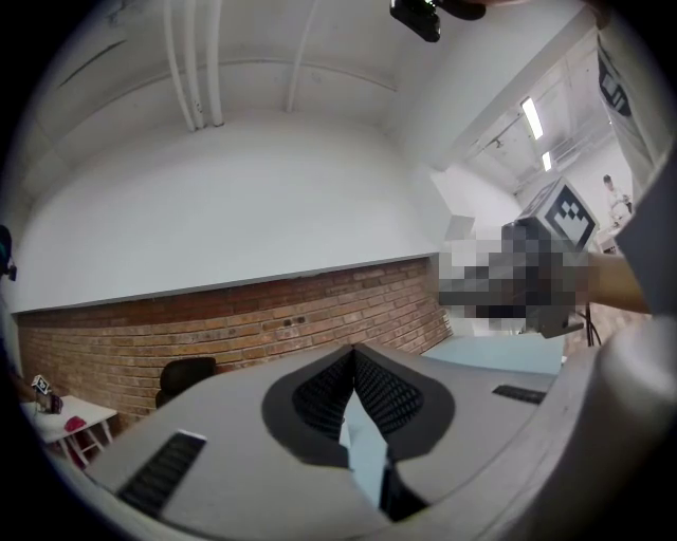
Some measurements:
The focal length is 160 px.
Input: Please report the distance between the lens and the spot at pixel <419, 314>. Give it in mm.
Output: 1035 millimetres.
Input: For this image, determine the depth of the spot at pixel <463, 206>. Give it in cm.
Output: 111.3 centimetres.
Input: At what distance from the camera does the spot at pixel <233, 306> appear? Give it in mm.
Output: 699 millimetres.
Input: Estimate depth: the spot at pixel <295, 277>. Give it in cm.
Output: 85.0 centimetres.
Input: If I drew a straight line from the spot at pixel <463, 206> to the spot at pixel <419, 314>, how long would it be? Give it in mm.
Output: 975 millimetres.
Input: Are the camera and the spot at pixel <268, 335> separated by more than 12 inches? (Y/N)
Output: Y.
